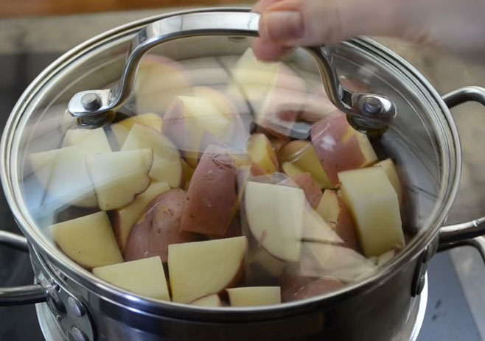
- How far back from the lens is the glass lid?
- 0.462 m
- Along its longest axis, how long is the glass lid?
- 0.203 m
- If I'm looking through this camera, how far away is the yellow potato chunk at x=373, y=209?
- 0.460 m
